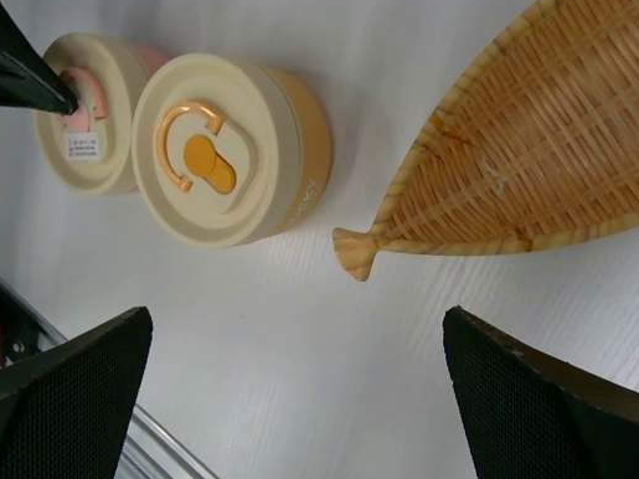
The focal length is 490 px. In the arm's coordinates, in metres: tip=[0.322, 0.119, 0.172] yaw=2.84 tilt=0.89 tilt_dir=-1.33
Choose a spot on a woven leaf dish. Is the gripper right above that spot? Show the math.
Woven leaf dish: at (567, 147)
Spot straight below the gripper: (446, 251)
Offset right in the picture ≈ 0.059 m
Offset up in the picture ≈ 0.058 m
Picture right, in the arm's axes = (cos(yaw), sin(yaw)) = (cos(2.84), sin(2.84)) = (-0.955, 0.297)
Picture up, in the arm's axes = (-sin(yaw), cos(yaw)) = (-0.297, -0.955)
Move = offset right * picture right + offset up * picture up = 0.059 * (-0.955, 0.297) + 0.058 * (-0.297, -0.955) = (-0.074, -0.038) m
New position = tip + move = (0.322, 0.119) + (-0.074, -0.038) = (0.248, 0.081) m
Distance to move = sqrt((-0.074)^2 + (-0.038)^2) = 0.083 m
Lined up (within 0.02 m)? 0.083 >= 0.02, so no
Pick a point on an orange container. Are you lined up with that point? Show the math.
Orange container: at (233, 164)
Spot straight below the gripper: (446, 251)
Offset right in the picture ≈ -0.106 m
Offset up in the picture ≈ 0.049 m
Picture right, in the arm's axes = (cos(yaw), sin(yaw)) = (cos(2.84), sin(2.84)) = (-0.955, 0.297)
Picture up, in the arm's axes = (-sin(yaw), cos(yaw)) = (-0.297, -0.955)
Move = offset right * picture right + offset up * picture up = -0.106 * (-0.955, 0.297) + 0.049 * (-0.297, -0.955) = (0.087, -0.078) m
New position = tip + move = (0.322, 0.119) + (0.087, -0.078) = (0.409, 0.041) m
Distance to move = sqrt(0.087^2 + (-0.078)^2) = 0.117 m
Lined up (within 0.02 m)? 0.117 >= 0.02, so no
